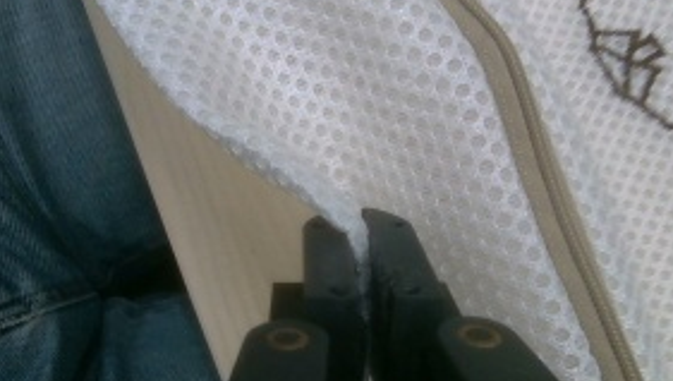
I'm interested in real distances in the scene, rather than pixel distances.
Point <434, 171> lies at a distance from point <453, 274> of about 0.8 in.
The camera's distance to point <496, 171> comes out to 3.7 in.
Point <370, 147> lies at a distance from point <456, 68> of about 0.8 in.
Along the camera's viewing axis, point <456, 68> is 3.7 in out.
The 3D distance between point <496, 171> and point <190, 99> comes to 2.3 in.
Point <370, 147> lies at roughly 4.0 in from the camera.
